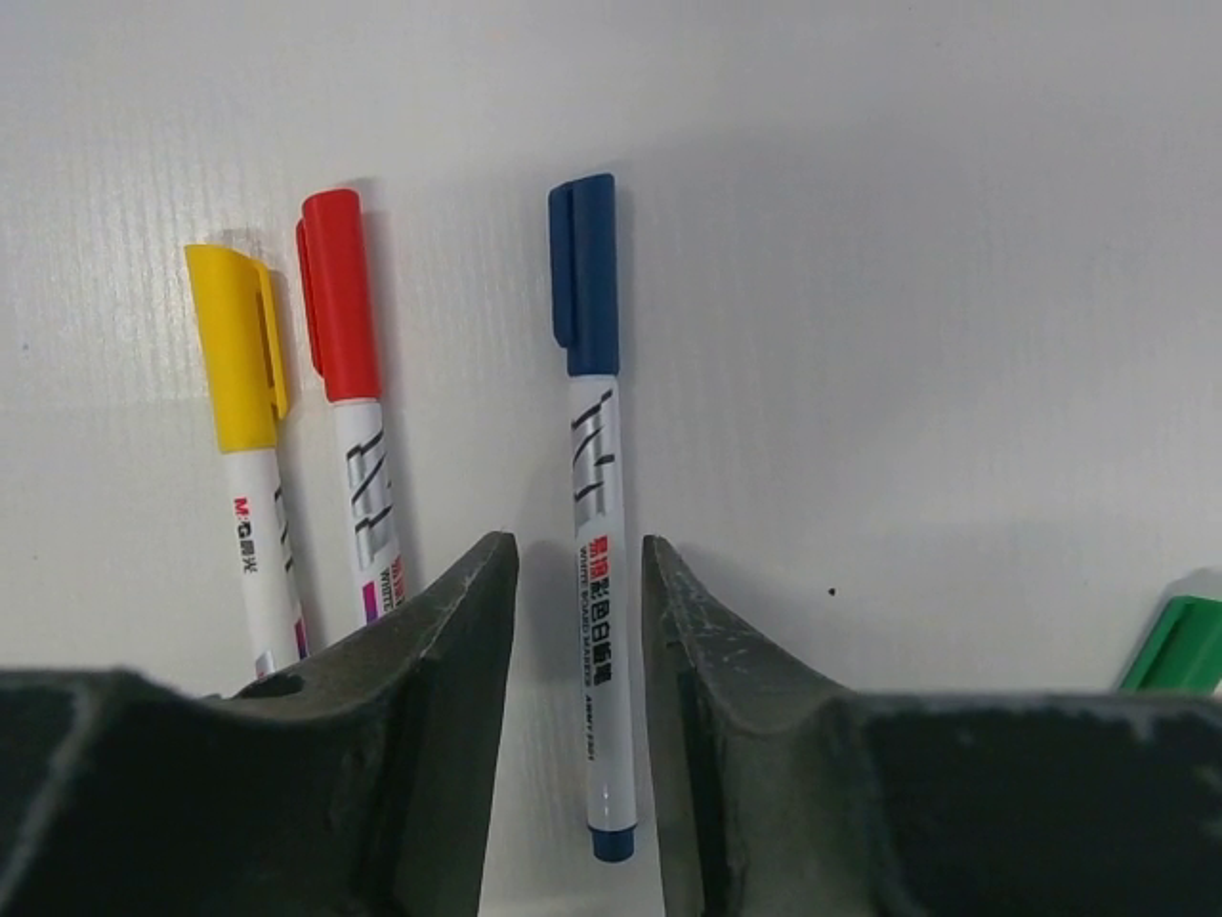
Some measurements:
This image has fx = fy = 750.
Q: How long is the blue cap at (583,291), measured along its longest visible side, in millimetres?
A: ~39 mm
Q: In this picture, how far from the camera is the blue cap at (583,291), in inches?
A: ~6 in
